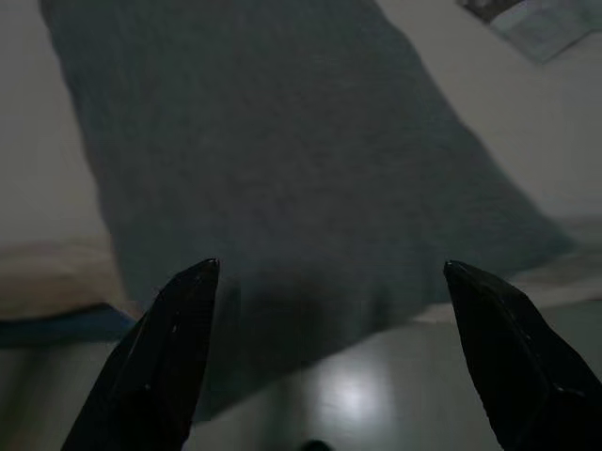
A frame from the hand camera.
Roughly how far is the spot at pixel [157, 363] from the pillow @ [281, 159] in the actual scene in inches? No need to be exact. Tell me briefly. About 6 inches, straight-line.
Let me know the depth of the spot at pixel [307, 65]. [inches] No need to be exact. Tell me briefly. I'd say 9 inches.
I'm wondering how far the spot at pixel [118, 215] is from the spot at pixel [375, 198]. [inches] No need to be exact. Tell me briefly. Looks like 5 inches.
which of the spot at pixel [157, 363] and the pillow @ [281, 159] does the camera see from farther away
Tell me briefly. The pillow @ [281, 159], it's more distant.
